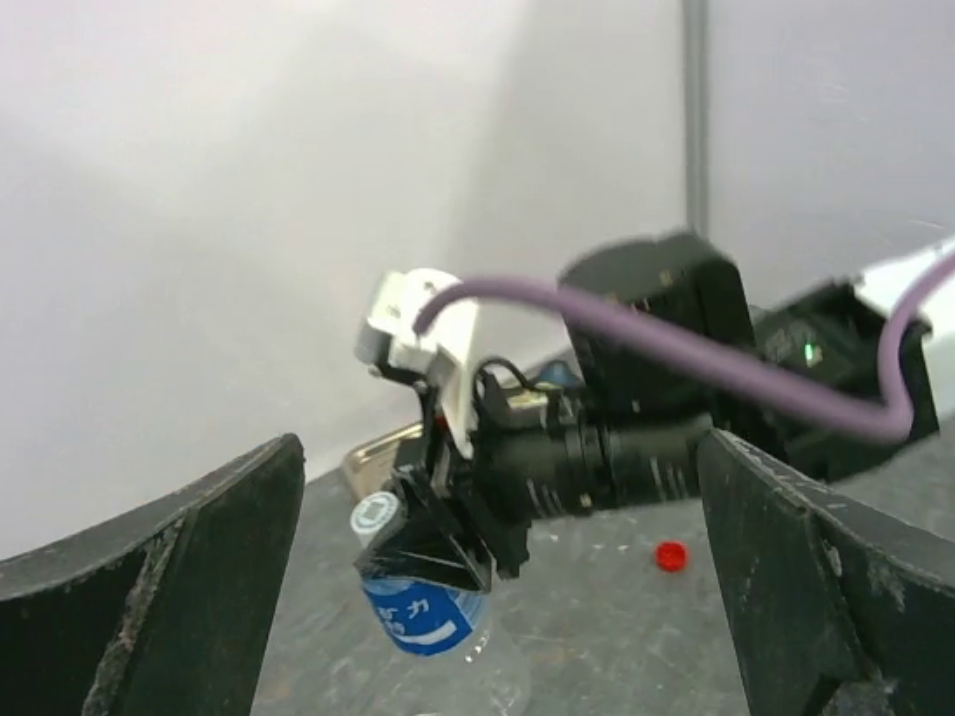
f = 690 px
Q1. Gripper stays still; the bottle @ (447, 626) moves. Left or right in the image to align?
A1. right

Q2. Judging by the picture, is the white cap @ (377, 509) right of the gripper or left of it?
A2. left

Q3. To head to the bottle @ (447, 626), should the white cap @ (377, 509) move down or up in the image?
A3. down

